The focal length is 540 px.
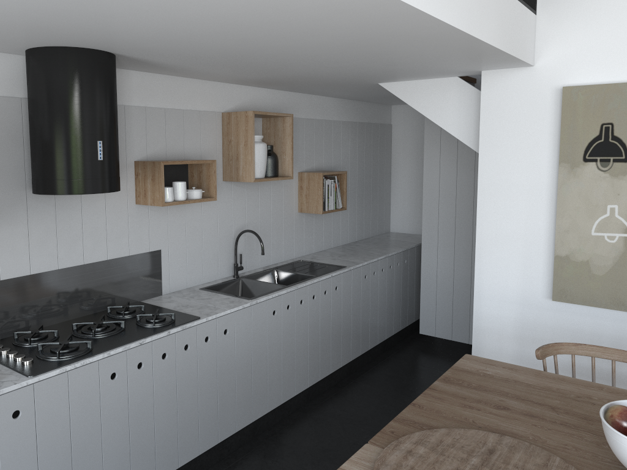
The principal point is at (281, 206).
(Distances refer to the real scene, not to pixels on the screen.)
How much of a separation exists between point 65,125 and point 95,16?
0.73m

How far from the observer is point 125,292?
128 inches

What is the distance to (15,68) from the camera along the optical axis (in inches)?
105

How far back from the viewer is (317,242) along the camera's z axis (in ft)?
16.1

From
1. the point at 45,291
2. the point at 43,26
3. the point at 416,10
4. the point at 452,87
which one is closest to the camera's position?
the point at 416,10

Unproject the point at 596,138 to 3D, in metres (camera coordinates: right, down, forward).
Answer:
(1.70, -0.37, 2.93)

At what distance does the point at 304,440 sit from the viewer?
3.39m

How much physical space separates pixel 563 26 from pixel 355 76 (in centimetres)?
122

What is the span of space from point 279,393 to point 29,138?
7.27ft

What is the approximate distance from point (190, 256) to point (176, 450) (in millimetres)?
1232

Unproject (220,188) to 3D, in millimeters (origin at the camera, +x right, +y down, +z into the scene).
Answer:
(-439, -123, 3852)

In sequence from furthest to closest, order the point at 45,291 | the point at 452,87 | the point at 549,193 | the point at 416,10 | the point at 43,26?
1. the point at 452,87
2. the point at 549,193
3. the point at 45,291
4. the point at 43,26
5. the point at 416,10

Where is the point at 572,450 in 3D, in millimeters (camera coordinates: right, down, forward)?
(896, 755, 1668)

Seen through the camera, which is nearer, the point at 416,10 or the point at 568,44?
the point at 416,10

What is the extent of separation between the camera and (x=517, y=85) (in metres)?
3.20

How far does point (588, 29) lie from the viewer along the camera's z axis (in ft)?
9.71

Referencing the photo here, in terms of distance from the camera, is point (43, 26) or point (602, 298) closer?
point (43, 26)

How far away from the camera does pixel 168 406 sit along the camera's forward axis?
111 inches

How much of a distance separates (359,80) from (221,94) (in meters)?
0.97

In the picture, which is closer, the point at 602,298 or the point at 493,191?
the point at 602,298

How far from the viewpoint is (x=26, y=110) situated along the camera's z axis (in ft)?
8.87

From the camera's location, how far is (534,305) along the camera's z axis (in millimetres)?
3248

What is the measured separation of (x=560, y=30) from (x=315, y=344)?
8.33 ft
